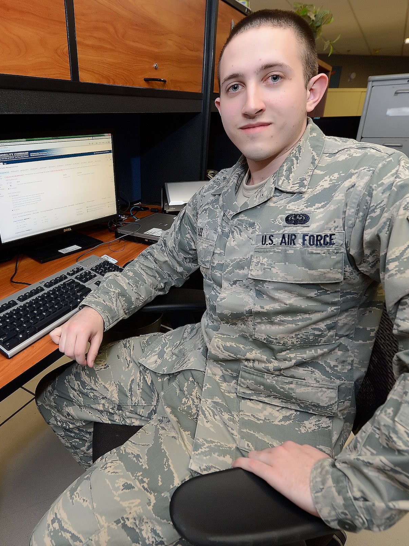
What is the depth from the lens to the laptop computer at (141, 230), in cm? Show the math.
Edges: (117, 237), (175, 216)
True size across the line of sight: about 25.9 cm
Size in pixels = sqrt((175 - 117)^2 + (237 - 216)^2) = 62 px
Focal length: about 340 px
Distance from the camera = focal length * true size / size in pixels = 340 * 25.9 / 62 = 142.0 cm
